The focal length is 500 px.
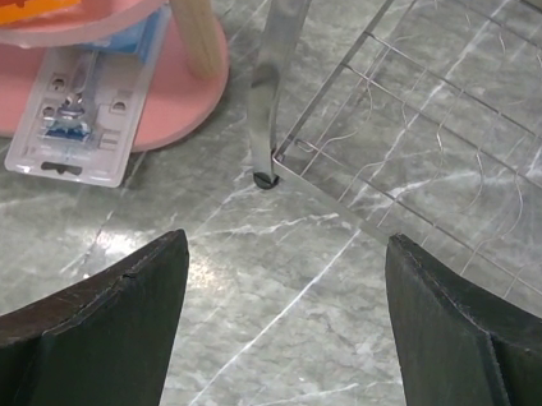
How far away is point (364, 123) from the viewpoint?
1.580 ft

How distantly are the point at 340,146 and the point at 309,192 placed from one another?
0.060 m

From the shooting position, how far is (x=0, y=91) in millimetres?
467

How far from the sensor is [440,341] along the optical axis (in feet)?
0.290

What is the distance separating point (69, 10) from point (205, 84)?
0.190 meters

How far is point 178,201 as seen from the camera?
1.518 feet

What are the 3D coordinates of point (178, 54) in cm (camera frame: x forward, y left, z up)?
(47.4, 8.7, 14.1)

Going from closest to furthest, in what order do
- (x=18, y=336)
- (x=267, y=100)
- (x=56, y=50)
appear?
(x=18, y=336)
(x=267, y=100)
(x=56, y=50)

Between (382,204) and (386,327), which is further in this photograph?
(382,204)

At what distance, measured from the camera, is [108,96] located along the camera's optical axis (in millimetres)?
460

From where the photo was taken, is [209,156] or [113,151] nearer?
[113,151]

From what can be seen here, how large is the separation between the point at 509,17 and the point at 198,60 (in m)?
0.334

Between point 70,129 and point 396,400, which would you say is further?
point 70,129

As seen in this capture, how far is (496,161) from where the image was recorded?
1.529ft

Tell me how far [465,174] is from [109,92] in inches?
13.33

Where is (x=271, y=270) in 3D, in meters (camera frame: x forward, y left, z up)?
(0.442, -0.001, -0.058)

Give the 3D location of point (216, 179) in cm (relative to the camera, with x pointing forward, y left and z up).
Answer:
(46.8, 5.0, 2.2)

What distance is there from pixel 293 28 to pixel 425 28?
282 millimetres

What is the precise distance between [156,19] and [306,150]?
0.189 metres

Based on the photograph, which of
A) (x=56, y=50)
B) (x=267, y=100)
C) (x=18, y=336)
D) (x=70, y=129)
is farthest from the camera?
(x=56, y=50)

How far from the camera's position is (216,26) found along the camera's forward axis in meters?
0.441

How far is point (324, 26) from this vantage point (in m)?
0.515

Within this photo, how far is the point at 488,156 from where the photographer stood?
0.467m
